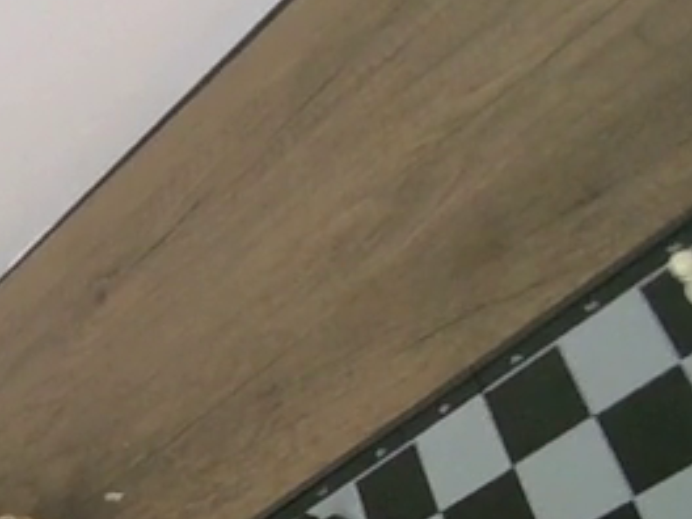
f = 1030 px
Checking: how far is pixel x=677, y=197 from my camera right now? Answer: Roughly 382 millimeters.
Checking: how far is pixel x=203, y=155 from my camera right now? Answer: Roughly 611 millimeters.
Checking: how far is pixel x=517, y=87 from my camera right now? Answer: Roughly 457 millimeters.
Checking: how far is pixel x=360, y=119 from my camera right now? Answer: Roughly 521 millimeters.
